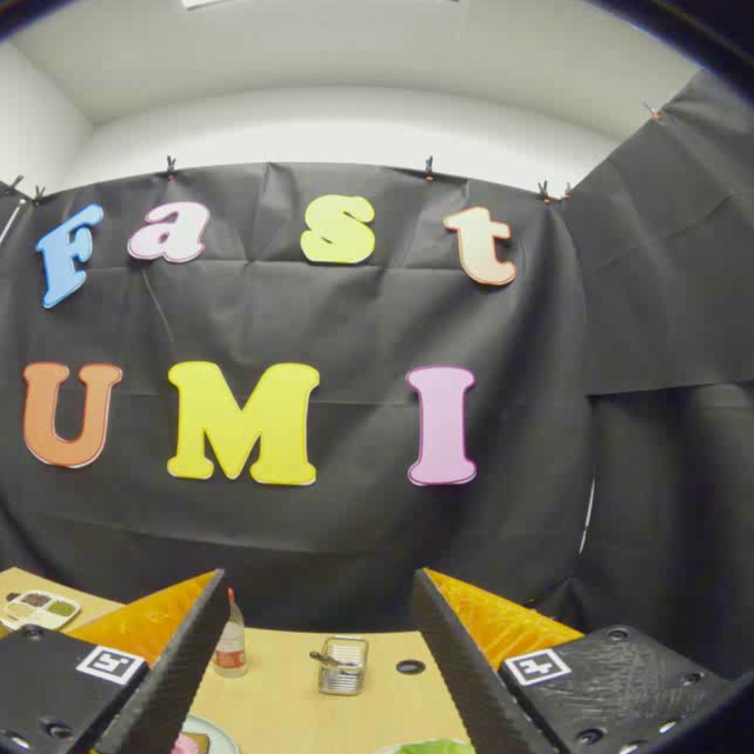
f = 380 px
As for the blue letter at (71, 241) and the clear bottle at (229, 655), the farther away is the blue letter.
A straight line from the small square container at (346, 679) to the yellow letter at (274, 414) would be 26.2in long.
